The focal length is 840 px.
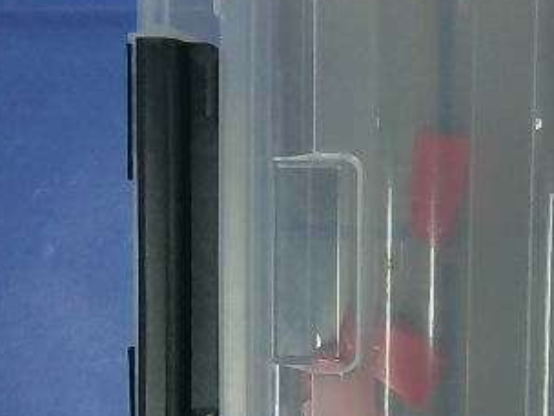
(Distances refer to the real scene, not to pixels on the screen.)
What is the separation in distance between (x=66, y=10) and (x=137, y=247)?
0.756ft

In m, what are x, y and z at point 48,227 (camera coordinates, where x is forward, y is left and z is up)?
(0.516, 0.132, -0.012)

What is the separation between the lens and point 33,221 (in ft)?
1.697

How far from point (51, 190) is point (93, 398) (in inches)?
4.91

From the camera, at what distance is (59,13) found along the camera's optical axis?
1.669ft

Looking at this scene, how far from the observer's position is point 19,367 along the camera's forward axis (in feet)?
1.714

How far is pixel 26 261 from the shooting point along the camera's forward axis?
0.519 metres

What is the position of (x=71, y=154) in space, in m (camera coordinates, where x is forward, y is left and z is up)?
(0.512, 0.117, 0.031)

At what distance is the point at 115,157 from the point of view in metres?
0.507

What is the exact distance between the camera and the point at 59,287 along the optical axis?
51.6cm

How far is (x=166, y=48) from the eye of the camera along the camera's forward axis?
32.2 cm

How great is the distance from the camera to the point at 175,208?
325 millimetres

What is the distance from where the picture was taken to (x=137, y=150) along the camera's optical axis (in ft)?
1.072

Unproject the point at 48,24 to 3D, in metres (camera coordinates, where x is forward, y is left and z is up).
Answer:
(0.511, 0.130, 0.105)

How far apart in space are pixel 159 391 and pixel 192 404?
1.4cm
